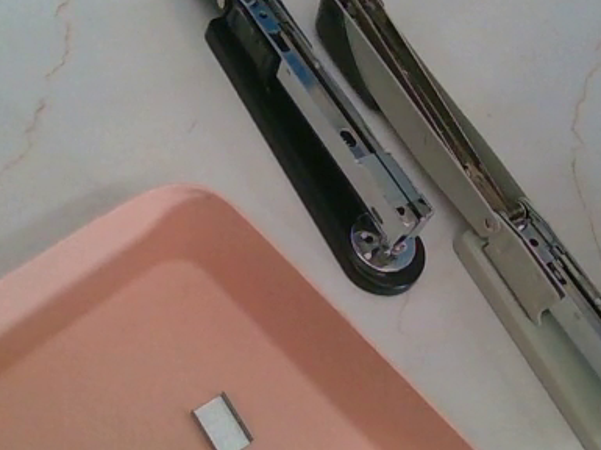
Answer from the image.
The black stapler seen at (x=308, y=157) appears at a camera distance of 26 cm.
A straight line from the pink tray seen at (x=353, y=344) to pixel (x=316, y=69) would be 12 cm long.
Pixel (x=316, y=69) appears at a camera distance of 26 cm.
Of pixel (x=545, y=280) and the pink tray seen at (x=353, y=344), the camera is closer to the pink tray seen at (x=353, y=344).
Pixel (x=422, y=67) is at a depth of 28 cm.
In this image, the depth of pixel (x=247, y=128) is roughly 28 cm.
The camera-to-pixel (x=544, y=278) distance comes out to 24 cm.
